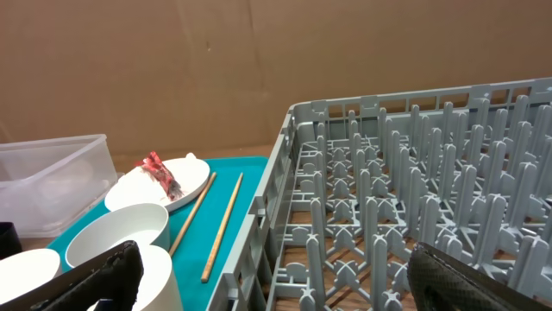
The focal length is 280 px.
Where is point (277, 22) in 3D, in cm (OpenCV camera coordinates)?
(0.8, -25.3, 54.0)

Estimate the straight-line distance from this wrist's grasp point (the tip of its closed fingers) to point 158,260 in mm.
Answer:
187

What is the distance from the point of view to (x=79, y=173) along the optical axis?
487 mm

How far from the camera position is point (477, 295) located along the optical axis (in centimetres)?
6.4

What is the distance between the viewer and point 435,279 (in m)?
0.079

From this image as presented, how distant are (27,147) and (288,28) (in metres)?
0.611

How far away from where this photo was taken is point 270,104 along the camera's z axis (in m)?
0.617

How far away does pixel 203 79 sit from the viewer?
617 mm

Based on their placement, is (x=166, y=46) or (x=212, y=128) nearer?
(x=166, y=46)

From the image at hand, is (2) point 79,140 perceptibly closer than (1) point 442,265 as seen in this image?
No

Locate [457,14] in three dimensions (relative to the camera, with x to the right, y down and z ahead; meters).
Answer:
(0.321, -0.243, 0.482)

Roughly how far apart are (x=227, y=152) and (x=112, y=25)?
0.369 meters

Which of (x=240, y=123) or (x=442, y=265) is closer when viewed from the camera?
(x=442, y=265)

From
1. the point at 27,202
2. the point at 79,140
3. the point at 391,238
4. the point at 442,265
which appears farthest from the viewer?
the point at 79,140

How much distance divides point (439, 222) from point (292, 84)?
0.376 meters

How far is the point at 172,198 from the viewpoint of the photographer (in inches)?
18.05

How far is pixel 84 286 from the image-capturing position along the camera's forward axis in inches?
2.65

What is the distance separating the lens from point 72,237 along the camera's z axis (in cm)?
43.4

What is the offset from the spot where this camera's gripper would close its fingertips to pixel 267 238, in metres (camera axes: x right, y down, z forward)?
(-0.006, 0.056, 0.206)

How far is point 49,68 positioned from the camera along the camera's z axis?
67.8 centimetres

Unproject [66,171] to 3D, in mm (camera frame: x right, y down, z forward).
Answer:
(-344, 29, 461)

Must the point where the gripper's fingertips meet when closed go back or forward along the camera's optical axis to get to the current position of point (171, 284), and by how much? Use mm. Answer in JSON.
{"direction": "forward", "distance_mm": 134}

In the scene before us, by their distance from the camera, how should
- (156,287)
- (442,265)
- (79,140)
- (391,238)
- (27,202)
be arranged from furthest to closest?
1. (79,140)
2. (27,202)
3. (391,238)
4. (156,287)
5. (442,265)

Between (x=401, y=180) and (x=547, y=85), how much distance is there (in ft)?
1.156

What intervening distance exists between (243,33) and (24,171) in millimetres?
585

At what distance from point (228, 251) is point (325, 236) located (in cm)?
12.5

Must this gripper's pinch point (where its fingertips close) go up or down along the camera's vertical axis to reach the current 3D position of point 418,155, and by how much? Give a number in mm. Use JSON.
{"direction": "up", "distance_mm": 33}
